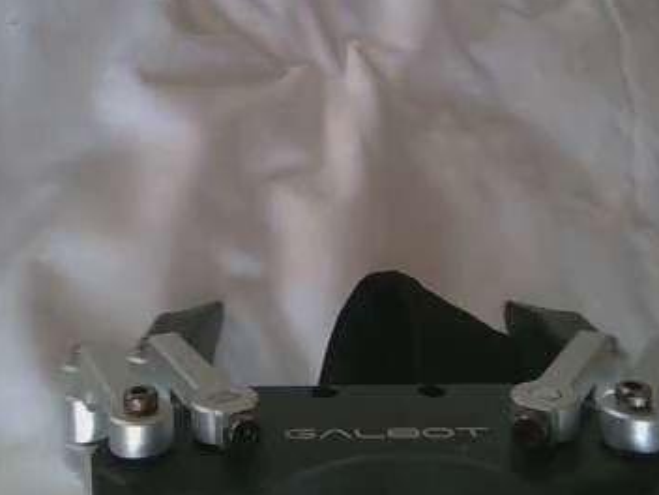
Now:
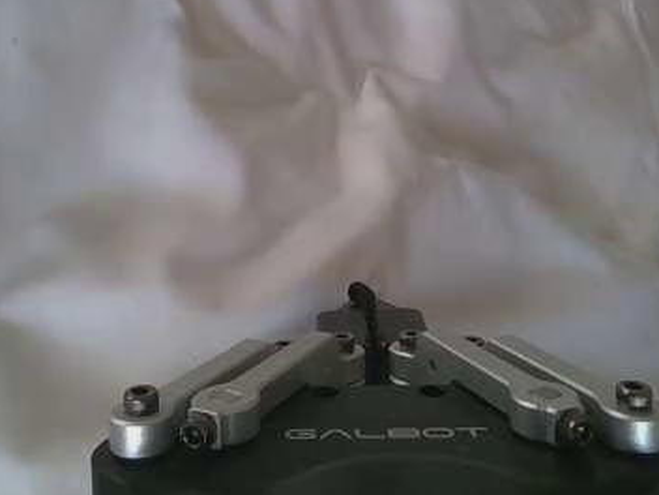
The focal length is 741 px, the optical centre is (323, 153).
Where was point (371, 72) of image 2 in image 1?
[353, 44]
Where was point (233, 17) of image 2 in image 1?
out of view
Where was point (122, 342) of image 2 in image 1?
[128, 289]
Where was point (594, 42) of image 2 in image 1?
[568, 15]
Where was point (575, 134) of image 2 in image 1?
[550, 100]
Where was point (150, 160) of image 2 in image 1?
[146, 128]
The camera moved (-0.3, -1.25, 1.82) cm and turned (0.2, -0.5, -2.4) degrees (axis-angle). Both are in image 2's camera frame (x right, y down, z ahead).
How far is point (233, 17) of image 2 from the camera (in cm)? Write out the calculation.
Match in image 1: out of view, so can't triangulate
Depth ≈ 32.4 cm
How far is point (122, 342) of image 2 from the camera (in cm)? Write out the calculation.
Match in image 1: (128, 289)
Lens distortion: small
Corrected for the turn = (128, 289) rotated by (-0.2, 0.5, 2.4) degrees = (129, 283)
Disparity in y = 283 − 342 = -59 px
Pixels from centre = 283 − 153 = 130 px
Depth = (focal length × move down − pixels from centre × move ahead) / disparity = (741 × (-1.25) − 130 × 1.82) / (-59) = (-926.25 − 236.6) / (-59) = -1162.85 / (-59) = 19.7 cm
